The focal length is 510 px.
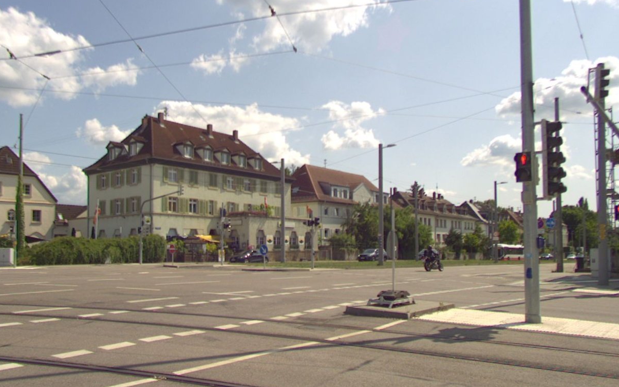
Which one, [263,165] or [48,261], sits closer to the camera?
[48,261]

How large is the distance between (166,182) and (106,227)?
32.2 ft

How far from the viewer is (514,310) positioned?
1194 cm

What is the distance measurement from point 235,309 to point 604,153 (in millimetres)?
24361

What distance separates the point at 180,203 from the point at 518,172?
1827 inches

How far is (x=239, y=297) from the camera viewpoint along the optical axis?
1354cm

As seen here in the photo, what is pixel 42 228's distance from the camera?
192ft

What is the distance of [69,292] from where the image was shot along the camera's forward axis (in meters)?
13.8

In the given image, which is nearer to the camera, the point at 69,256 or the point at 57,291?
the point at 57,291

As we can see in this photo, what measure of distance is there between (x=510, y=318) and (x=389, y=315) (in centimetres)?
232

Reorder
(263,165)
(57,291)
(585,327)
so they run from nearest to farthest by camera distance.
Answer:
(585,327) → (57,291) → (263,165)

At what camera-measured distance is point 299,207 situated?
74719 mm

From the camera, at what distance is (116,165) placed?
54028 millimetres

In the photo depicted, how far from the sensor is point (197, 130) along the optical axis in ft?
211

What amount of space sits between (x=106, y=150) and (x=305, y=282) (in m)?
43.6

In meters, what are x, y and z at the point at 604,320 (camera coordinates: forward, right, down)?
(10.32, 5.56, 2.38)

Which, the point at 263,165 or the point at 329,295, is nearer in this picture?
the point at 329,295

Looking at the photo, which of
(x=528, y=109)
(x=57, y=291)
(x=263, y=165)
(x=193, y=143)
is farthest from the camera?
(x=263, y=165)

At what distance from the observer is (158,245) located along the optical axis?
148 ft

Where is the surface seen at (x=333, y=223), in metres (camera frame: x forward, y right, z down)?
(75.82, 3.38, 4.25)

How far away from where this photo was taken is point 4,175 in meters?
55.6

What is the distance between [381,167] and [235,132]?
112ft

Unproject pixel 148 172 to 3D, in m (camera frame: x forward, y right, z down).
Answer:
(51.04, -16.50, -2.10)
